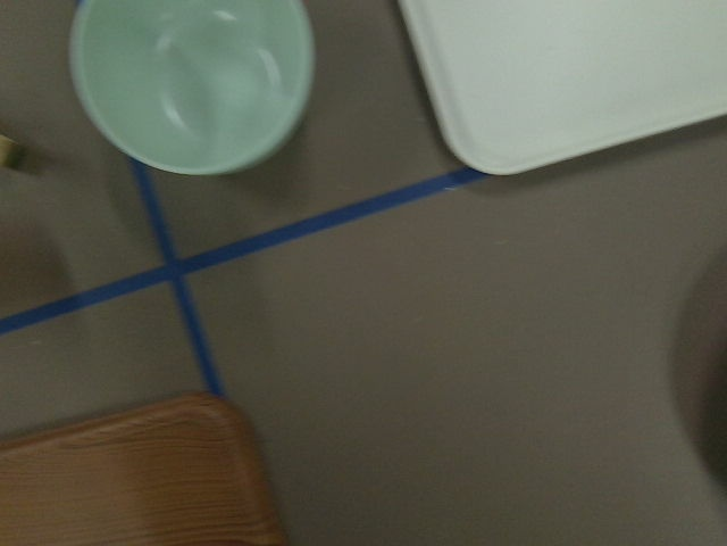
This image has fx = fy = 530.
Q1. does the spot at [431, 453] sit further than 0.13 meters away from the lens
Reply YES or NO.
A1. YES

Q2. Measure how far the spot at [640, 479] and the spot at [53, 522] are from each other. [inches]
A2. 14.6

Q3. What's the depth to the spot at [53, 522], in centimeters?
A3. 33.6

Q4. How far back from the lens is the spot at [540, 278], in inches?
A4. 13.0

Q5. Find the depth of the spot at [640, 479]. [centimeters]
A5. 32.4

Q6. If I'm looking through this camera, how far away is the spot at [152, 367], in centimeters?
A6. 33.8

